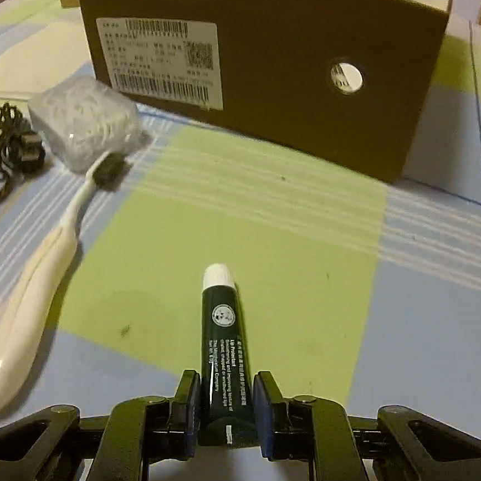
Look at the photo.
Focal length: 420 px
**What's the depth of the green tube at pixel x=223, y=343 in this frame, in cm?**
15.2cm.

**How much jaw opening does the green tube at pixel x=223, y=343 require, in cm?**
1.6cm.

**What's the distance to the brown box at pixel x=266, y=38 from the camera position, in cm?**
20.9cm.

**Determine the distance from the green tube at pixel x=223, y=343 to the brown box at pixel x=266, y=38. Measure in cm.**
17.4cm.

